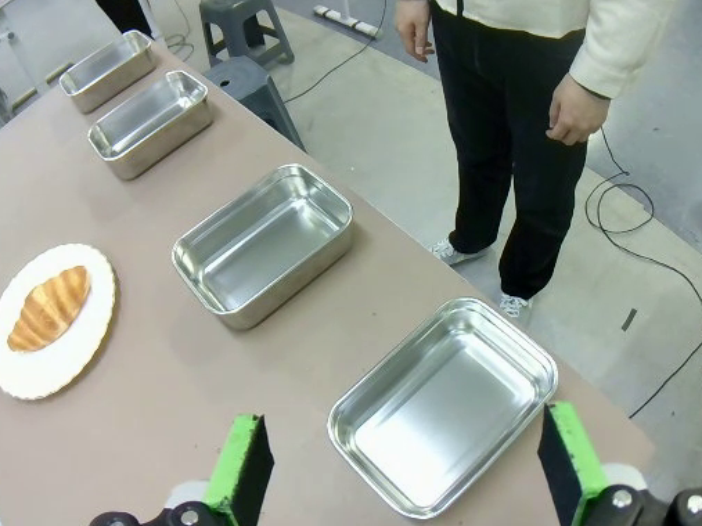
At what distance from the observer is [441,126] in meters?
1.980

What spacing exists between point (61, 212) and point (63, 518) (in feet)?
1.483

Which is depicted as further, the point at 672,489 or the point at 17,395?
the point at 672,489

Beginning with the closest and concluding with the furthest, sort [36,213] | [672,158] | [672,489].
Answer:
[36,213]
[672,489]
[672,158]

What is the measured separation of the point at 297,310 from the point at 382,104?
5.768ft

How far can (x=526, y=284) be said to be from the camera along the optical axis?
1.335 meters

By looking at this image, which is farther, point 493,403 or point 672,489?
point 672,489

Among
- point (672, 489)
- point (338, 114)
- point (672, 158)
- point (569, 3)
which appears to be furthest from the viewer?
point (338, 114)

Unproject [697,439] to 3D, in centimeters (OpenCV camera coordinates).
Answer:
(99.3, 50.2, 112.9)

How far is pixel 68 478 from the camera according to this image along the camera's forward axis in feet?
1.479

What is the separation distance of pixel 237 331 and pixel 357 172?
4.740 ft

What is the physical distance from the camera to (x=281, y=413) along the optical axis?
468mm

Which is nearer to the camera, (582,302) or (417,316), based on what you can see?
(417,316)

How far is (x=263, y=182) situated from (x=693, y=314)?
144.9cm

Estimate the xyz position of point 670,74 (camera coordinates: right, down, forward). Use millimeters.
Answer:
(1588, -976, 2026)

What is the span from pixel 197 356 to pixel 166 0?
352.4cm

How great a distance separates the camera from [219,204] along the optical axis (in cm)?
63.1

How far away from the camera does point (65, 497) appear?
439mm

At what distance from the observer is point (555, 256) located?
124.4 cm

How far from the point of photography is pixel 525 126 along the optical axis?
34.32 inches

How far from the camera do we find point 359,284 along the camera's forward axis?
0.536 m

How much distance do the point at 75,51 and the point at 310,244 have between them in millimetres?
3393

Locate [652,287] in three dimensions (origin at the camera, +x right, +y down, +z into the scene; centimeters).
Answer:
(97.8, 7.1, 141.7)
